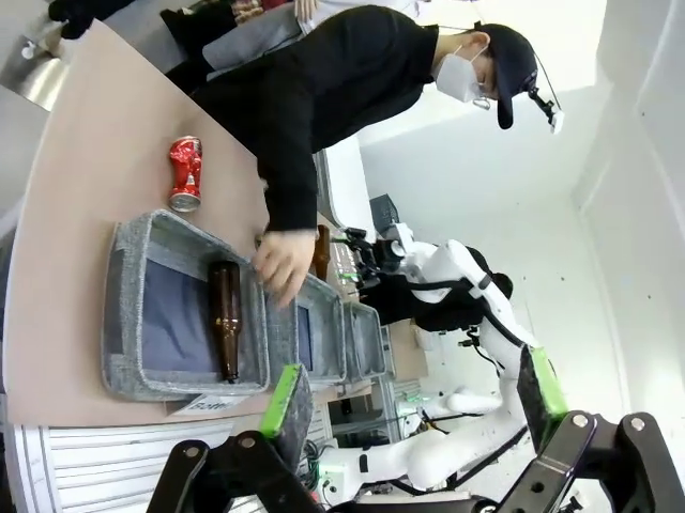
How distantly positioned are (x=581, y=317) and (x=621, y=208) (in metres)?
1.14

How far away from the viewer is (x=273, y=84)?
2.147 ft

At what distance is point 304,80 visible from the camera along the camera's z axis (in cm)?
67.6

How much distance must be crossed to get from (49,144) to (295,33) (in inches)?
43.13

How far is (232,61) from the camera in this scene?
1.29 meters

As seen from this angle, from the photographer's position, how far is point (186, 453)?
90 millimetres

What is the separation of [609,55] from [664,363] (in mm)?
2208

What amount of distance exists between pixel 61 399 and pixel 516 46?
106.2cm

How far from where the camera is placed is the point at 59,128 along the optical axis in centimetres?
38.8

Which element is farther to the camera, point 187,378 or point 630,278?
point 630,278

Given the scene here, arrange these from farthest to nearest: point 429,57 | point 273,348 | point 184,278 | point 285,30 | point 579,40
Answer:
point 579,40, point 285,30, point 429,57, point 273,348, point 184,278

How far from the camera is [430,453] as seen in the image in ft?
3.15

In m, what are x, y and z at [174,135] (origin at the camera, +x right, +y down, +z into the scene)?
(-0.302, -0.230, 0.630)

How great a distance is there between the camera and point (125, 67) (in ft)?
1.71

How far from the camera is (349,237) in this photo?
924 millimetres

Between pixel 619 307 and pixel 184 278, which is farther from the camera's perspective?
pixel 619 307

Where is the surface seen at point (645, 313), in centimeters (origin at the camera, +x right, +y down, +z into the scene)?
(233.3, 39.5, 232.0)
